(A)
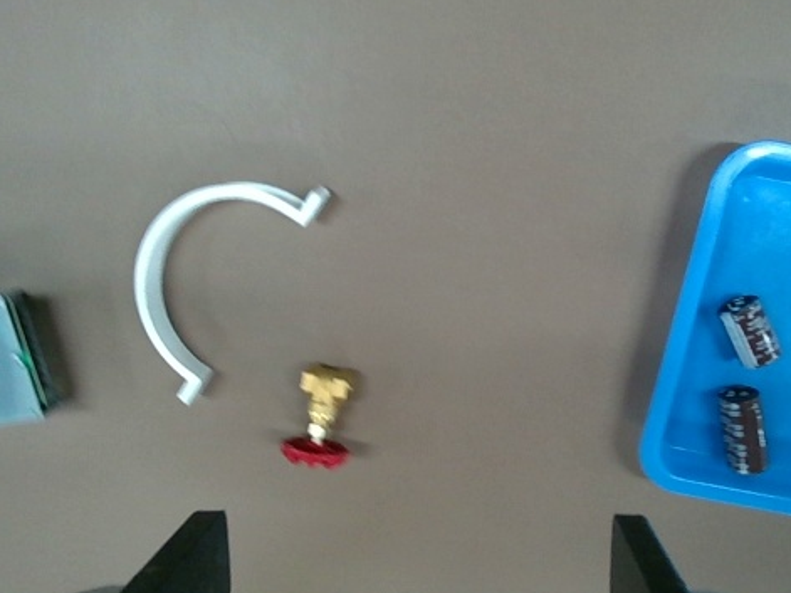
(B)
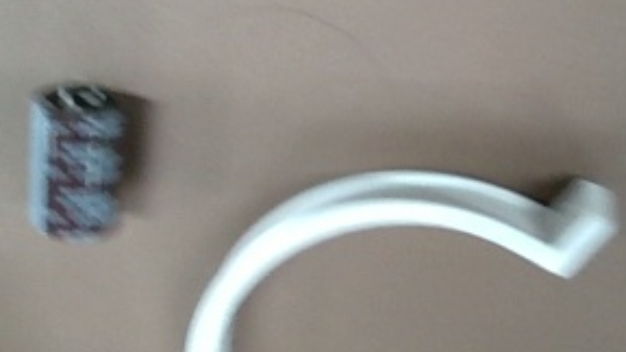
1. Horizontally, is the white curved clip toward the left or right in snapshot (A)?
Left
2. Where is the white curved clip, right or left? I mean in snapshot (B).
Right
